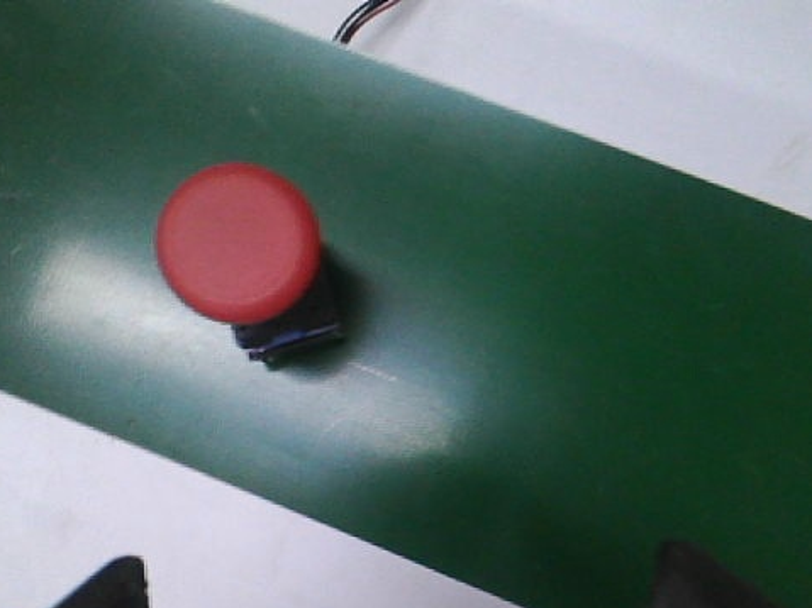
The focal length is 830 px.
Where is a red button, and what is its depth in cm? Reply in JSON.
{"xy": [238, 229], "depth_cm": 17.2}
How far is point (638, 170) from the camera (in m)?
0.267
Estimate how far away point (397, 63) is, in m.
0.339
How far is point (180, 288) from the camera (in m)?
0.173
